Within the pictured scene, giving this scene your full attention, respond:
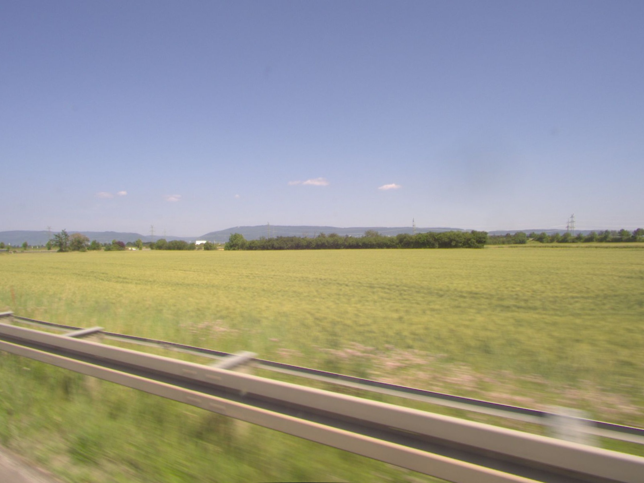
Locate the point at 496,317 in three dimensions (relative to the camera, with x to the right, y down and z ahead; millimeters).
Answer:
(5436, 2278, 12560)

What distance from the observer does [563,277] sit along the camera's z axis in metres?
29.5

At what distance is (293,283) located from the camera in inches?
946

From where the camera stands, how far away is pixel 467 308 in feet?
48.2

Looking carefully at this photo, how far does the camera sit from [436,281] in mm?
25541

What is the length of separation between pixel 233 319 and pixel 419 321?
15.8 feet

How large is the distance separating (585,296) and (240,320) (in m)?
17.5

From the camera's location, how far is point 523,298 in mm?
18260

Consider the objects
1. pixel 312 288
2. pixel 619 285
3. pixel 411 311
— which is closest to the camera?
pixel 411 311

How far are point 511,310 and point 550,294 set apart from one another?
5779 mm

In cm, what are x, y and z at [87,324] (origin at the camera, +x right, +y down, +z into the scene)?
(-392, 132, 637)

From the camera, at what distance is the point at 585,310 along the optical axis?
51.5ft

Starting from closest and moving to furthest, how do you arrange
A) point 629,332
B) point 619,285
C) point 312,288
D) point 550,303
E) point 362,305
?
point 629,332 → point 362,305 → point 550,303 → point 312,288 → point 619,285

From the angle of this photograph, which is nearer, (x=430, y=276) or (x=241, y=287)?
(x=241, y=287)

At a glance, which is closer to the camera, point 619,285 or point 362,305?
point 362,305

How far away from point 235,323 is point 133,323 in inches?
167

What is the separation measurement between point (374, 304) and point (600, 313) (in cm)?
761

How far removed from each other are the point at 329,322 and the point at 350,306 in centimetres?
430

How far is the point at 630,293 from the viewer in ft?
66.7

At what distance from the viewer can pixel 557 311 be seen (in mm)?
15195

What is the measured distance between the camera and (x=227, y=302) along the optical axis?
1403 cm

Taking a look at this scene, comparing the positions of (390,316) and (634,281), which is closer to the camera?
(390,316)

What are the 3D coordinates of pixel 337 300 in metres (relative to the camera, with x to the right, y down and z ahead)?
(0.63, 2.31, 16.11)
